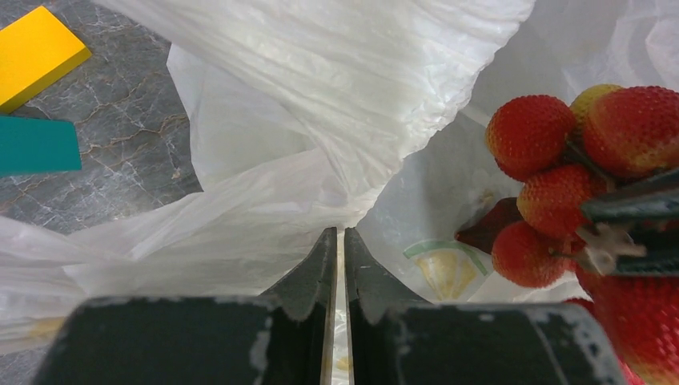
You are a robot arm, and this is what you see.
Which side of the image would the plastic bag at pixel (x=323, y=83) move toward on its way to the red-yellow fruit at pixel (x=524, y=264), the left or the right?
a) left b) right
b

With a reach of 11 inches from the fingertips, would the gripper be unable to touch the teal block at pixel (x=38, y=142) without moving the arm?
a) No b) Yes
a

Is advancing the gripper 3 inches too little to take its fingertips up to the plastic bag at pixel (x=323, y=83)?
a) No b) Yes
a

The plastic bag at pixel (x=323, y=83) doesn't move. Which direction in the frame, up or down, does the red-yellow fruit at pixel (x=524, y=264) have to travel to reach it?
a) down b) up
b

